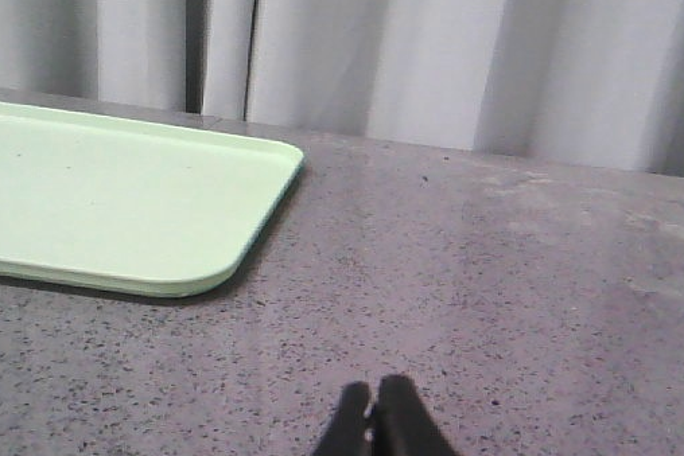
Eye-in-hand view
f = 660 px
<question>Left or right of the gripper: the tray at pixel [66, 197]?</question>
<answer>left</answer>
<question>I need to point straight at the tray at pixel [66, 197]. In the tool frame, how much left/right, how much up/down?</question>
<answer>196 mm left / 46 mm down.</answer>
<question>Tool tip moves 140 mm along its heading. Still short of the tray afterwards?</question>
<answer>Yes.</answer>
